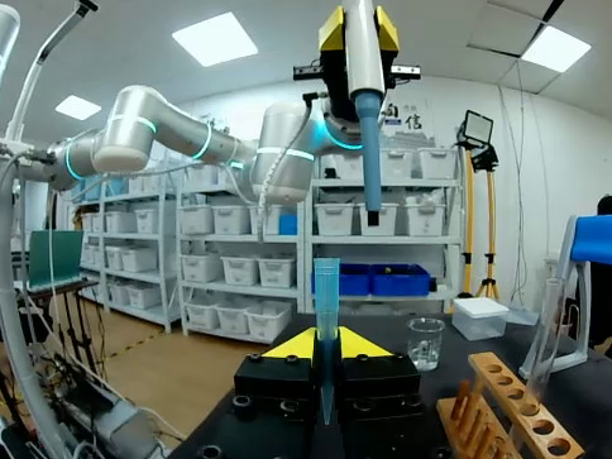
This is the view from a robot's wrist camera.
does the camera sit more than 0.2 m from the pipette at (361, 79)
No.
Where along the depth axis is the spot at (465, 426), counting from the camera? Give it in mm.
194 mm.
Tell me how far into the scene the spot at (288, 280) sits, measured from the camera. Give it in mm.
2050 mm.
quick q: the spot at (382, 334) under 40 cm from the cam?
No.
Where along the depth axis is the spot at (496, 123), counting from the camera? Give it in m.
2.057 m.
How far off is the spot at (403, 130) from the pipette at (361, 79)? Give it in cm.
245.7 cm.
